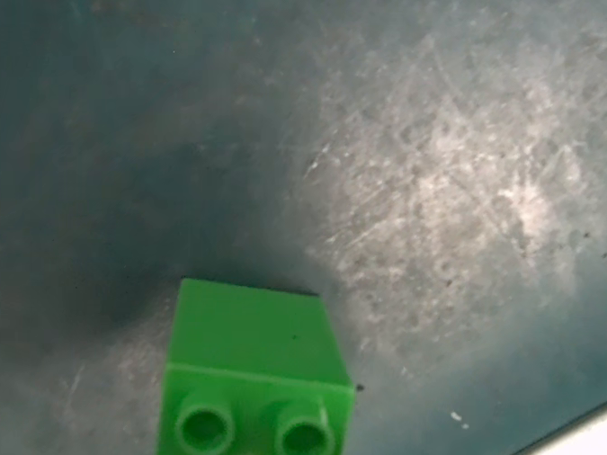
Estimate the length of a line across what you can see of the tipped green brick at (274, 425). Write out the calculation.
Actual size ~ 2.9 cm
Endpoints: (160, 409), (345, 435)
Size in the image = sqrt((345 - 160)**2 + (435 - 409)**2) = 187 px
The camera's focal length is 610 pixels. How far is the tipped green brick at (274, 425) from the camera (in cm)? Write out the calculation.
Distance = focal length * actual size / size in the image = 610 * 2.9 / 187 = 9.5 cm
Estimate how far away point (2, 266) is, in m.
0.128
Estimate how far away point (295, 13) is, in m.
0.118
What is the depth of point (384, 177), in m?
0.127
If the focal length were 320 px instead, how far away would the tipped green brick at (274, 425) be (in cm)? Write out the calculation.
Distance = focal length * actual size / size in the image = 320 * 2.9 / 187 = 5.0 cm
